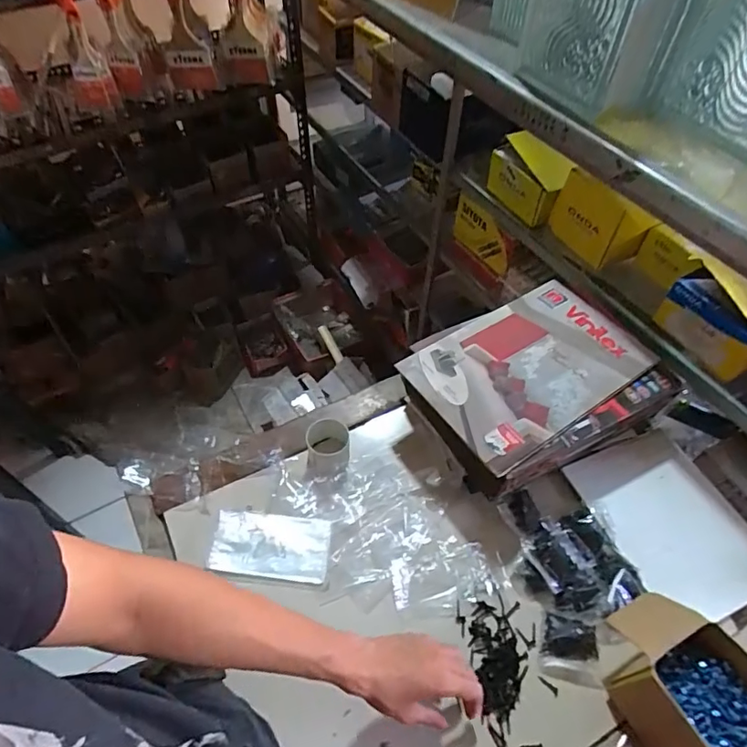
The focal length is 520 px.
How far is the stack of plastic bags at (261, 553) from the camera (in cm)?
67.4
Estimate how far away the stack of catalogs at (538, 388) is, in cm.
76.0
